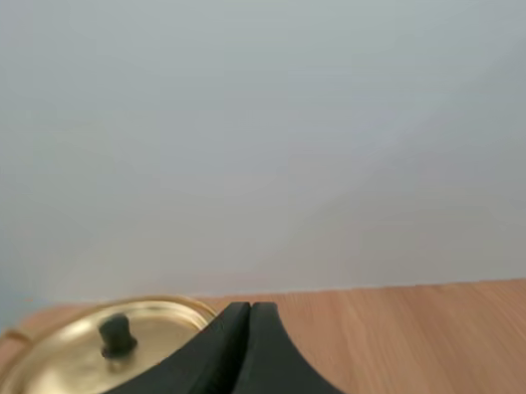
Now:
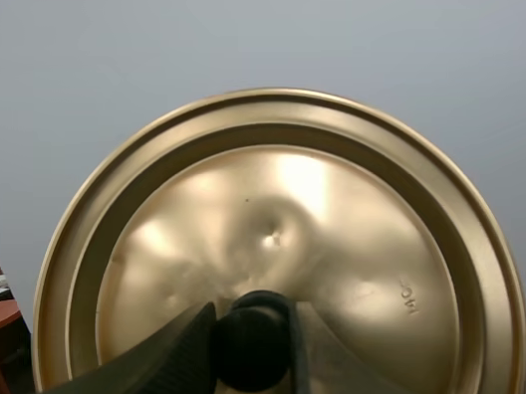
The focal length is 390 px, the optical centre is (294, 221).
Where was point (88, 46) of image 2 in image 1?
out of view
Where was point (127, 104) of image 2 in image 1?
out of view
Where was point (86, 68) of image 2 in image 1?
out of view
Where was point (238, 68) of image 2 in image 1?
out of view
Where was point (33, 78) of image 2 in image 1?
out of view
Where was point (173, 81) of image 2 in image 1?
out of view
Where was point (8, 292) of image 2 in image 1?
out of view
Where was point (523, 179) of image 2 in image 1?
out of view
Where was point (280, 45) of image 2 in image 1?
out of view
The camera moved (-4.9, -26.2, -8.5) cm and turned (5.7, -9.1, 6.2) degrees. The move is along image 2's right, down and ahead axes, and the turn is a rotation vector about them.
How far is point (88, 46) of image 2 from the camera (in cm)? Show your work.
Match in image 1: out of view, so can't triangulate
Estimated depth ≈ 44.8 cm
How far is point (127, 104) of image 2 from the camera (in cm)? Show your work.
Match in image 1: out of view, so can't triangulate
Estimated depth ≈ 46.2 cm
